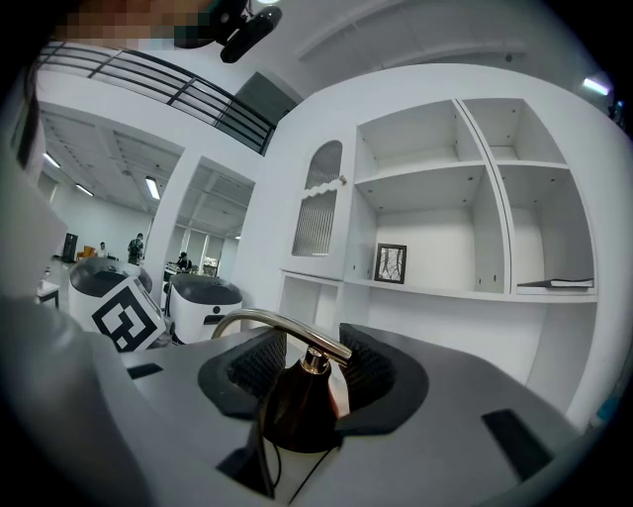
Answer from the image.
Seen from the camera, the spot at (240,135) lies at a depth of 188.3 cm.
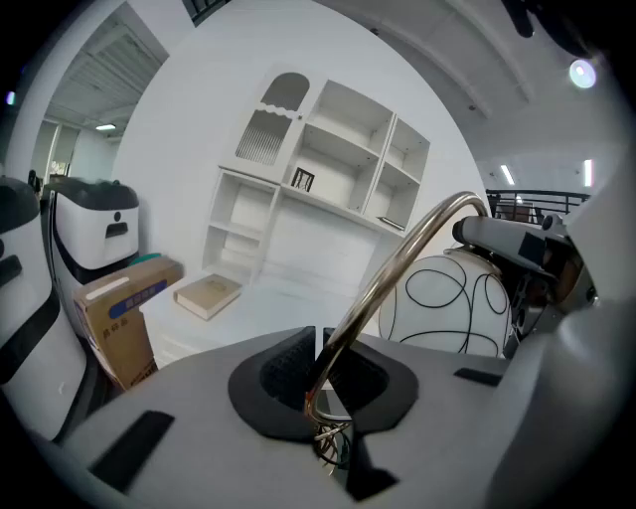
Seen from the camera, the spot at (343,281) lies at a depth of 102.8 cm.
